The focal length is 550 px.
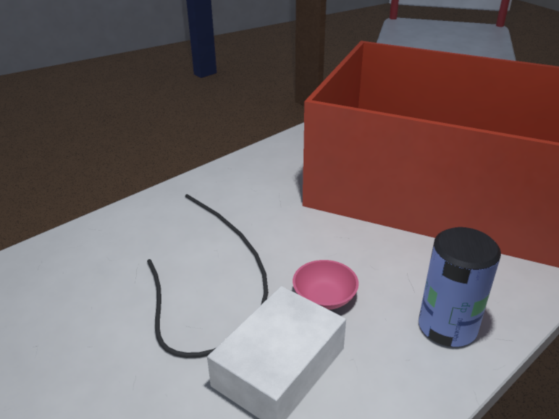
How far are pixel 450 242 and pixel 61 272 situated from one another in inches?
18.97

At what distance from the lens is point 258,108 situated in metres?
2.49

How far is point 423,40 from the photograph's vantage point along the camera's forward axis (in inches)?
72.69

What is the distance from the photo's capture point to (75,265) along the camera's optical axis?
2.356 ft

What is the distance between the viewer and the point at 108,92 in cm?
265.1

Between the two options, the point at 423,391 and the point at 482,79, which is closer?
the point at 423,391

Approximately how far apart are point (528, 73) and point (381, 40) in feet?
3.56

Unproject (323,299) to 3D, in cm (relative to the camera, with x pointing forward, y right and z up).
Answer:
(65.9, 5.3, -10.8)

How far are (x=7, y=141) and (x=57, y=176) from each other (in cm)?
40.5

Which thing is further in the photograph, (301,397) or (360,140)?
(360,140)

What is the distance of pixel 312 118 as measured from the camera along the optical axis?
734mm

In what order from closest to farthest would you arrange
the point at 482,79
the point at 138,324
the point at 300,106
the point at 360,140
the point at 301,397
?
the point at 301,397
the point at 138,324
the point at 360,140
the point at 482,79
the point at 300,106

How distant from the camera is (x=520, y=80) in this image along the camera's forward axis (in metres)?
0.84

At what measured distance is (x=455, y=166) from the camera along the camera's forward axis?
68.9cm

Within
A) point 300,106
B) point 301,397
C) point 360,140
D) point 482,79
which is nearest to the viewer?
point 301,397

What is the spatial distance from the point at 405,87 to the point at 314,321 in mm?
509

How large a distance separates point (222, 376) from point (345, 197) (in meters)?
0.34

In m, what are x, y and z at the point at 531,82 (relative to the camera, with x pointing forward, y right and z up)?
(0.840, 0.386, 0.194)

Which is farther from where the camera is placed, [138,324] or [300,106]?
[300,106]

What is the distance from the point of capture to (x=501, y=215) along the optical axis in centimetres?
70.0

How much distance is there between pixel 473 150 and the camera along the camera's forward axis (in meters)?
0.67

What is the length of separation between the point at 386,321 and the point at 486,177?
0.22 metres

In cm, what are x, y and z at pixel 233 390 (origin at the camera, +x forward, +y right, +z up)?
(53.7, -4.5, -17.7)
